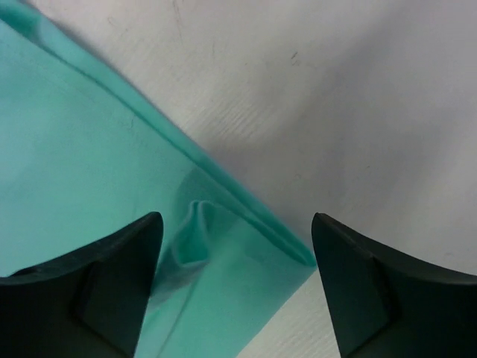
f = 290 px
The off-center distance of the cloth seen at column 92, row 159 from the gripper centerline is 8 centimeters to the left.
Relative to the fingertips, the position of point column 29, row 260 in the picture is lower.
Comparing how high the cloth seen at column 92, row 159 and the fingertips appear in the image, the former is higher.
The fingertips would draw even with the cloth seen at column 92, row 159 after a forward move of 4 centimeters.
